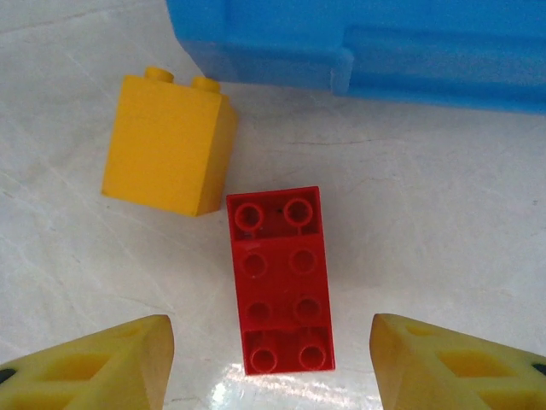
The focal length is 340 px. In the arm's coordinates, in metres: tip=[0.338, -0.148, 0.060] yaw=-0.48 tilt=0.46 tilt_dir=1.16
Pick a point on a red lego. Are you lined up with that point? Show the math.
Red lego: at (275, 226)
Spot straight below the gripper: (272, 312)
Error right in the image ≈ 0.001 m
Error up in the image ≈ 0.029 m
Image right, in the arm's axes = (cos(yaw), sin(yaw)) = (cos(-0.48), sin(-0.48)) = (0.887, -0.462)
Image up, in the arm's axes = (-sin(yaw), cos(yaw)) = (0.462, 0.887)
Move = error right * image right + error up * image up = 0.001 * (0.887, -0.462) + 0.029 * (0.462, 0.887) = (0.014, 0.025) m
Target = tip + move = (0.338, -0.148) + (0.014, 0.025) = (0.352, -0.123) m
Distance to move = sqrt(0.014^2 + 0.025^2) = 0.029 m
Lined up (within 0.02 m)? 0.029 >= 0.02, so no
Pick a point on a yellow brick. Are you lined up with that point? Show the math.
Yellow brick: at (173, 134)
Spot straight below the gripper: (272, 312)
Error right in the image ≈ -0.030 m
Error up in the image ≈ 0.057 m
Image right, in the arm's axes = (cos(yaw), sin(yaw)) = (cos(-0.48), sin(-0.48)) = (0.887, -0.462)
Image up, in the arm's axes = (-sin(yaw), cos(yaw)) = (0.462, 0.887)
Move = error right * image right + error up * image up = -0.030 * (0.887, -0.462) + 0.057 * (0.462, 0.887) = (0.000, 0.064) m
Target = tip + move = (0.338, -0.148) + (0.000, 0.064) = (0.338, -0.084) m
Distance to move = sqrt(0.000^2 + 0.064^2) = 0.064 m
Lined up (within 0.02 m)? 0.064 >= 0.02, so no
